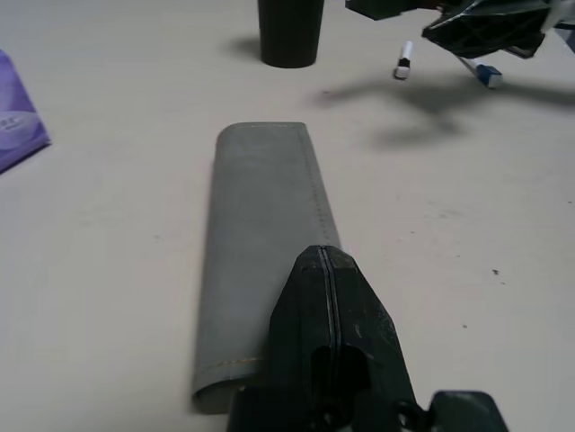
nearer the camera, the spot at (555, 76) or the spot at (358, 134) - The spot at (358, 134).
the cup near (289, 31) depth - 13.0 inches.
the spot at (360, 295) depth from viewpoint - 3.7 inches.
range delta the spot at (187, 66) minus the spot at (137, 111) - 2.9 inches.
camera depth of the spot at (409, 291) - 6.1 inches.
the spot at (454, 148) z-depth - 9.7 inches.
the cup near (289, 31) → the spot at (137, 111) length - 6.3 inches.
range the spot at (360, 295) to the spot at (187, 66) - 13.2 inches.
